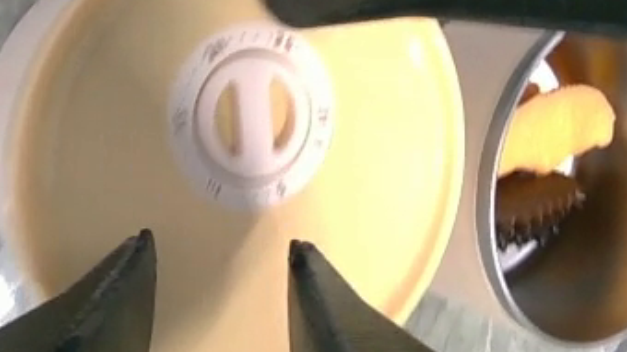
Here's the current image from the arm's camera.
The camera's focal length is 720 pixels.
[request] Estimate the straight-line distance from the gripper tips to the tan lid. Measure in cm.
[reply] 2.9 centimetres.
